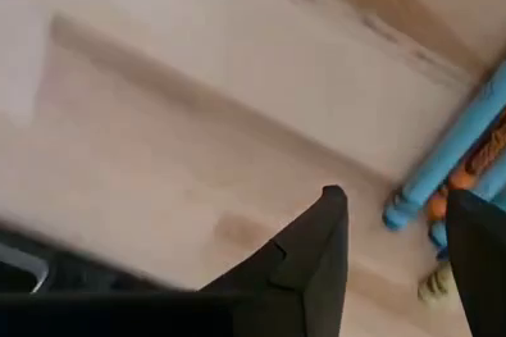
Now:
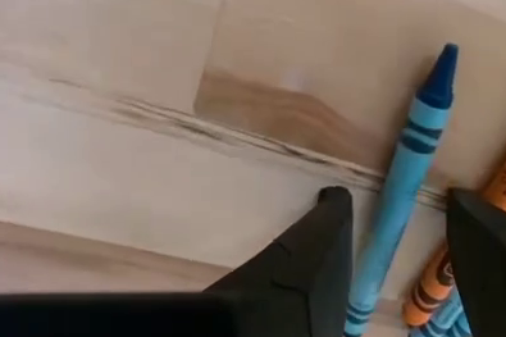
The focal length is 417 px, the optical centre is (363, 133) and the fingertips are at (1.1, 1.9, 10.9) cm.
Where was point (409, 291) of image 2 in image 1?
[438, 186]
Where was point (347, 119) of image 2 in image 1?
[419, 0]
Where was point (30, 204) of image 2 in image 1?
[151, 34]
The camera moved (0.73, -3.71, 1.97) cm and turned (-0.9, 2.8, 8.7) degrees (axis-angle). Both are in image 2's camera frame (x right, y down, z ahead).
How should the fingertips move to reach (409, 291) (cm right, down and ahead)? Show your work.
Same point in image 1: (438, 186)
Lens distortion: small
Without the rotation = (438, 186) rotated by (0.9, -2.8, -8.7) degrees = (424, 169)
Shift in y = 169 − 291 = -122 px
Pixels from centre = 169 − 133 = 36 px
Depth = (focal length × move down − pixels from centre × move ahead) / shift = (417 × (-3.71) − 36 × 1.97) / (-122) = (-1547.07 − 70.92) / (-122) = -1617.99 / (-122) = 13.3 cm
Right of the camera = (x − centre x) × depth / focal length = (409 − 363) × 13.3 / 417 = 1.5 cm
Down from the camera = (y − centre y) × depth / focal length = (291 − 133) × 13.3 / 417 = 5.0 cm
Offset = (right, down, depth) − fingertips = (1.5, 5.0, 13.3) − (1.1, 1.9, 10.9) = (0.4, 3.1, 2.4) cm
Is that point where the fingertips would close? no
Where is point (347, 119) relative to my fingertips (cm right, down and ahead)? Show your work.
Same point in image 1: (419, 0)
Lens distortion: small
Without the rotation = (419, 0) rotated by (0.9, -2.8, -8.7) degrees = (377, -12)
Shift in y = -12 − 119 = -131 px
Pixels from centre = -12 − 133 = -145 px
Depth = (focal length × move down − pixels from centre × move ahead) / shift = (417 × (-3.71) − (-145) × 1.97) / (-131) = (-1547.07 − (-285.65)) / (-131) = -1261.42 / (-131) = 9.6 cm
Right of the camera = (x − centre x) × depth / focal length = (347 − 363) × 9.6 / 417 = -0.4 cm
Down from the camera = (y − centre y) × depth / focal length = (119 − 133) × 9.6 / 417 = -0.3 cm
Offset = (right, down, depth) − fingertips = (-0.4, -0.3, 9.6) − (1.1, 1.9, 10.9) = (-1.5, -2.2, -1.3) cm
Is that point where the fingertips would close? no
